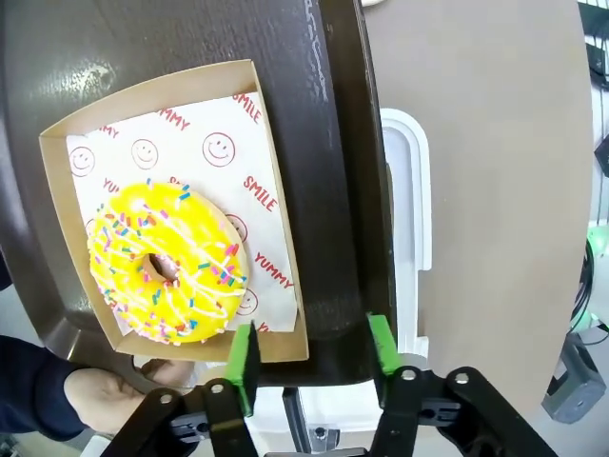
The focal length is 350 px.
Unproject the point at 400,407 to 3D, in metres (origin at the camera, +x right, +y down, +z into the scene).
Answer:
(0.027, 0.048, 0.085)

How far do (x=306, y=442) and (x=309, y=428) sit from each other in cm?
25.1

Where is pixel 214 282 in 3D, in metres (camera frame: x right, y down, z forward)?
(-0.042, 0.023, 0.159)

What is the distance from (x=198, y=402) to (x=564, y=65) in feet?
1.561

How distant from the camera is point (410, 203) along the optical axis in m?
0.358

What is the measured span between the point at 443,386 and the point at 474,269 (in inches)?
13.61

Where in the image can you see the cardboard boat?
[270, 346]

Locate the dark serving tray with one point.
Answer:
(191, 37)

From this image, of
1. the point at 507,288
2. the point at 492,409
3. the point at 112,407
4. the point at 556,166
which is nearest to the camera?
the point at 492,409

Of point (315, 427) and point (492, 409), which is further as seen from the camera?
point (315, 427)

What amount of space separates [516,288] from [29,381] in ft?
1.815

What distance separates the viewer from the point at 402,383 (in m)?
0.095

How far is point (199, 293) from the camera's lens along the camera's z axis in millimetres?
161

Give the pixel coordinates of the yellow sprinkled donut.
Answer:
(166, 262)

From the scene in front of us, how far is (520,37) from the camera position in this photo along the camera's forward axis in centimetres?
29.3

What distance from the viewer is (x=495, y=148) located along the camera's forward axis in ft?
1.124

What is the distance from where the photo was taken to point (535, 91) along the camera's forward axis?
0.312 metres

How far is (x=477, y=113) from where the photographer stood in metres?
0.333

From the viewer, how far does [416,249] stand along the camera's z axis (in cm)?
36.9

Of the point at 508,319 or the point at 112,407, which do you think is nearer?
the point at 112,407
